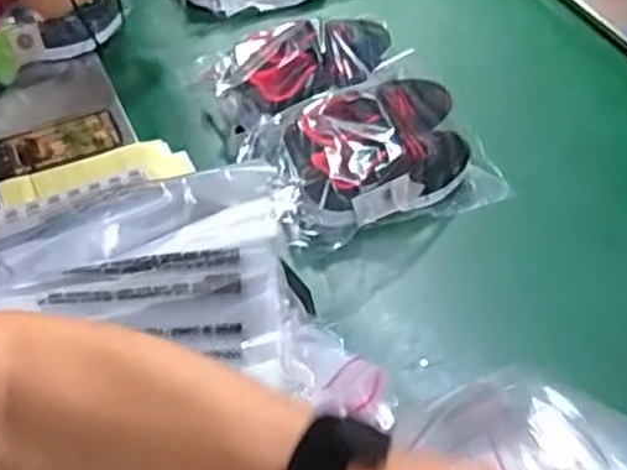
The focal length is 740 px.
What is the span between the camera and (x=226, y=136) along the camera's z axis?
101.8 cm

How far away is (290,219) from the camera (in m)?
0.85

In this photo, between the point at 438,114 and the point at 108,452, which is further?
the point at 438,114

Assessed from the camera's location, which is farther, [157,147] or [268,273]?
[157,147]

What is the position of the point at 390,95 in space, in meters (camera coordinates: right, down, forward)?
(0.101, -0.184, 0.987)

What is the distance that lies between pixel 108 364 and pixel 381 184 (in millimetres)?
656

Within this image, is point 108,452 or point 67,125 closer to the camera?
point 108,452

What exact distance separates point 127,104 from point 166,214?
0.42 meters

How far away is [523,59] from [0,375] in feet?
3.46

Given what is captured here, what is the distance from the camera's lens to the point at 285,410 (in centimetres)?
28.4

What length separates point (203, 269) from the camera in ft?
2.37

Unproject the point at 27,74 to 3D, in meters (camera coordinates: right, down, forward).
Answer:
(-0.435, -0.244, 1.125)

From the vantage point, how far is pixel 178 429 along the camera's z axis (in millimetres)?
279

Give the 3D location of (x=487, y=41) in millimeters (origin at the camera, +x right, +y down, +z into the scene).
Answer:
(280, -311, 1201)

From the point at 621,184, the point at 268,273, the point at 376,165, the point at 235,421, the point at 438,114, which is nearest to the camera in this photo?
the point at 235,421

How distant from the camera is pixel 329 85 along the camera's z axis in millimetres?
1025

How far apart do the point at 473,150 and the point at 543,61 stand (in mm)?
267

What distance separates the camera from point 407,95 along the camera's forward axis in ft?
3.29

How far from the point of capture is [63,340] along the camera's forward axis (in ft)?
1.01

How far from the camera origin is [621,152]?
43.47 inches

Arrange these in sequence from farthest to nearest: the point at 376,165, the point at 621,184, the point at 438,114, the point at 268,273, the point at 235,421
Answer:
the point at 621,184
the point at 438,114
the point at 376,165
the point at 268,273
the point at 235,421

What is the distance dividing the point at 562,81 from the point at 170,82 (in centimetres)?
60.1

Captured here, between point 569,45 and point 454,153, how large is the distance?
14.07 inches
